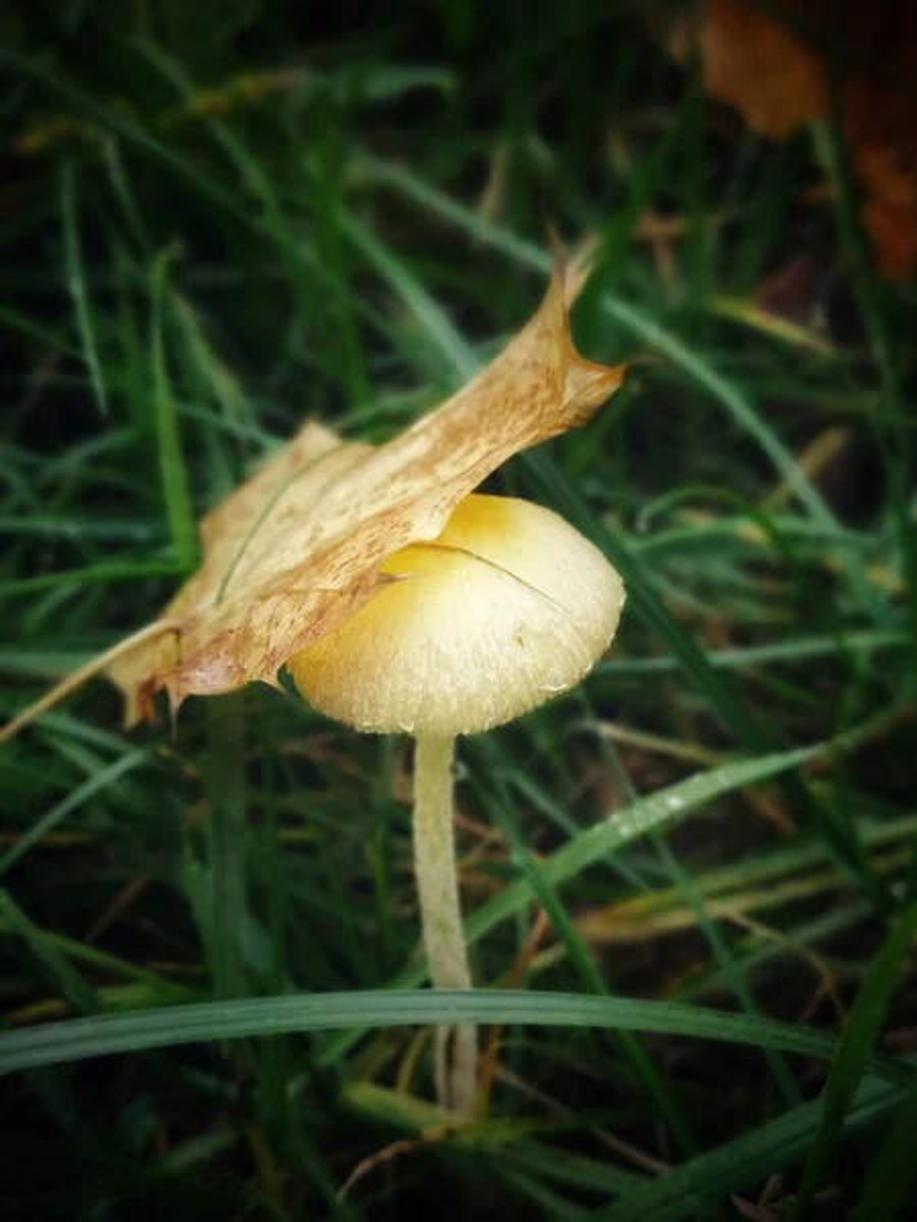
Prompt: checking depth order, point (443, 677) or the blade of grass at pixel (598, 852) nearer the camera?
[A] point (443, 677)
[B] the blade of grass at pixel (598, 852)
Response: A

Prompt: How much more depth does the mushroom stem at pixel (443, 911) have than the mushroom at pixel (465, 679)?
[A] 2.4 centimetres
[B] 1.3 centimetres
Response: A

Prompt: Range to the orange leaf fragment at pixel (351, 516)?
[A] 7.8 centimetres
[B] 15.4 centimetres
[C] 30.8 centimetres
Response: B

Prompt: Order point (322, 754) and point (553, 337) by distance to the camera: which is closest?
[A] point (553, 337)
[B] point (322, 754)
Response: A

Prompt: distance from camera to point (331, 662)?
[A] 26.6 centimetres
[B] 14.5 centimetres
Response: B

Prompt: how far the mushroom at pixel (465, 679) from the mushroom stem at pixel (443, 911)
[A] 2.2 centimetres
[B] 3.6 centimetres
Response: B

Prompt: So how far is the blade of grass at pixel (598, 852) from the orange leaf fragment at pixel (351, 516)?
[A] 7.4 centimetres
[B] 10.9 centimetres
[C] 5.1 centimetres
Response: C

